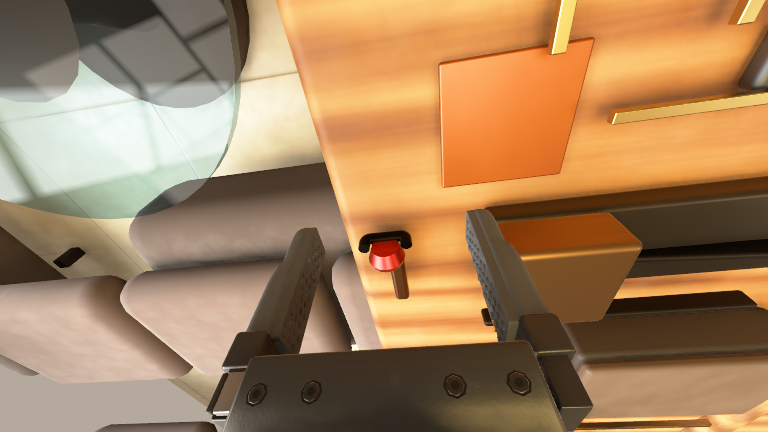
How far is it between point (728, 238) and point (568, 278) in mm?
153

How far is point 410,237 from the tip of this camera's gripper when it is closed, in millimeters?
102

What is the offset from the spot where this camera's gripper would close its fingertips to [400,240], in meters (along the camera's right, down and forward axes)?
(0.010, 0.013, 0.100)

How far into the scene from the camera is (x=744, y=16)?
13.7cm

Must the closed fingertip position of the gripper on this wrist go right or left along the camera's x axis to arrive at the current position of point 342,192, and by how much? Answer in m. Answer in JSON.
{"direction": "left", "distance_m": 0.038}

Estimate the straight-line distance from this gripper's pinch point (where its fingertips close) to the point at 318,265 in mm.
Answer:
37

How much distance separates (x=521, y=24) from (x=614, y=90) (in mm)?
79

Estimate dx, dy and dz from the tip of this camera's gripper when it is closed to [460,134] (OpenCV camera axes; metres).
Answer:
(0.050, -0.065, 0.062)

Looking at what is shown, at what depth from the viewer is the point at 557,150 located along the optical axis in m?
0.198

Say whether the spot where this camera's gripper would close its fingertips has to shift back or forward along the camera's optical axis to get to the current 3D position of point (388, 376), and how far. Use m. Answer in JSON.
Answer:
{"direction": "back", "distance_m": 0.069}

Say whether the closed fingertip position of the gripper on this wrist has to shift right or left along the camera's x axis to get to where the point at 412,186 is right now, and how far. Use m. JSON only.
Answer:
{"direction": "right", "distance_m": 0.020}

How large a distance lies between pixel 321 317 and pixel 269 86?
75.3 cm

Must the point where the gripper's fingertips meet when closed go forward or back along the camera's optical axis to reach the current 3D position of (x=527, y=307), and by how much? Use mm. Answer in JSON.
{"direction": "back", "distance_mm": 51}

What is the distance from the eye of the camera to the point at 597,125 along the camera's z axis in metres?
0.191

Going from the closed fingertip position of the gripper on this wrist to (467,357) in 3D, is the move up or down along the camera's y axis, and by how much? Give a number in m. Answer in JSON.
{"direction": "down", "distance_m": 0.024}

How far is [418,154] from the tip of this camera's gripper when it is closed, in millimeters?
96

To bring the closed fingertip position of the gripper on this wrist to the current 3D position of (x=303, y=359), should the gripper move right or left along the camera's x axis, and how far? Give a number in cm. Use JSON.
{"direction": "left", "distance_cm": 2.3}

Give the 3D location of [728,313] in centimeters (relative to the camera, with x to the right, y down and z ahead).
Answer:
(38.2, 10.8, 30.3)

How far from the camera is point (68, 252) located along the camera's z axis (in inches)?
52.60

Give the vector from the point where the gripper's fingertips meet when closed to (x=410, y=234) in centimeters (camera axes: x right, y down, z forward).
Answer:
(2.1, 1.0, 12.4)
